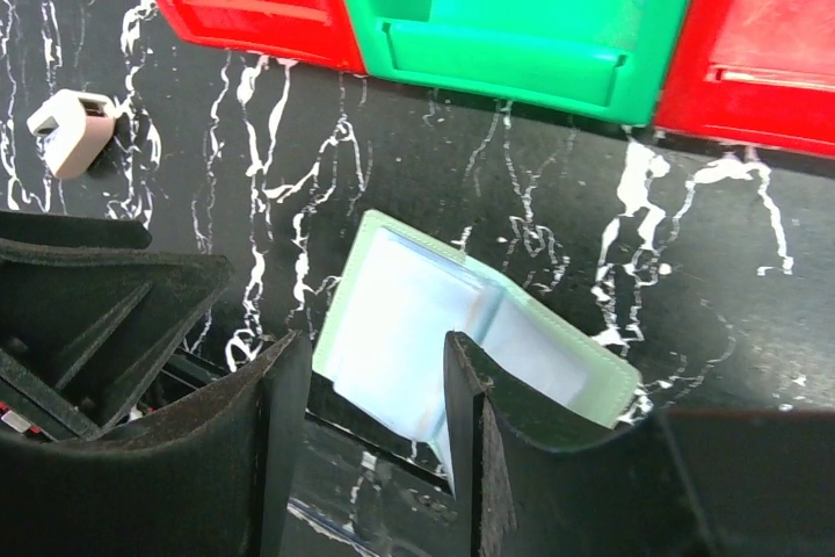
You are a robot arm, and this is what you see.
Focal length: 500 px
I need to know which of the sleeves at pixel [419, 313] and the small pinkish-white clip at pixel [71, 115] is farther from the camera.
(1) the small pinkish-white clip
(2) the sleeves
1
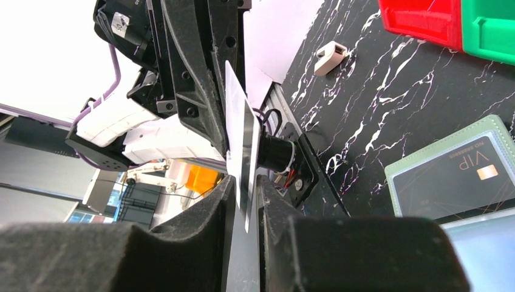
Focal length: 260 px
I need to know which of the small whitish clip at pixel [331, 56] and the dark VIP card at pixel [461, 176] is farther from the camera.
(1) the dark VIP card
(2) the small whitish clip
2
